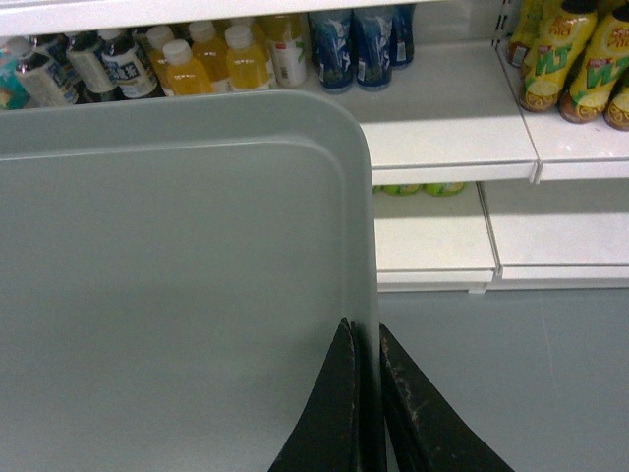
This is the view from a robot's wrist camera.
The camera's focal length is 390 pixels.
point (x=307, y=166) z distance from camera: 138 mm
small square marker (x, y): not found
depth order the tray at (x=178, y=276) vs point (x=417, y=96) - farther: point (x=417, y=96)
